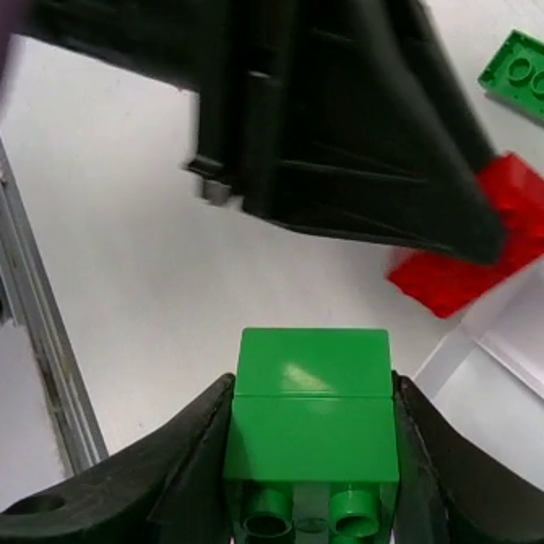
What distance separates the green brick at (309, 362) from the camera? Reply in plain English. -> From where the picture was taken, the green brick at (309, 362) is about 13.5 cm away.
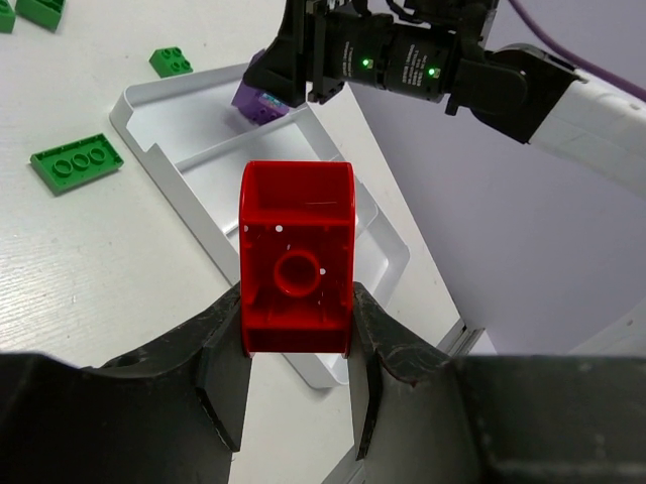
What distance separates the green brick at (66, 166) from the camera? Reply in plain English. -> From where the picture was taken, the green brick at (66, 166) is about 32.4 cm away.
